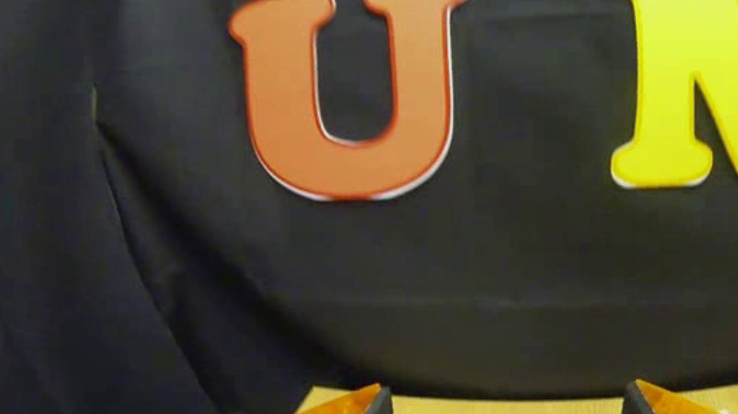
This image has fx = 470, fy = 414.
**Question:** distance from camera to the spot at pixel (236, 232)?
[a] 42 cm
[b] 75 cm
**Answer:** b

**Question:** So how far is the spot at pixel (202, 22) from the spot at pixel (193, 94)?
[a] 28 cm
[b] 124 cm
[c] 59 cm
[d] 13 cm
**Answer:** d

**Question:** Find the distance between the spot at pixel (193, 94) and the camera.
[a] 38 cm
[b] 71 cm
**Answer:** b

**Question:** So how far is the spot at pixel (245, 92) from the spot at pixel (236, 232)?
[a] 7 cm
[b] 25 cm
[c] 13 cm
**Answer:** b

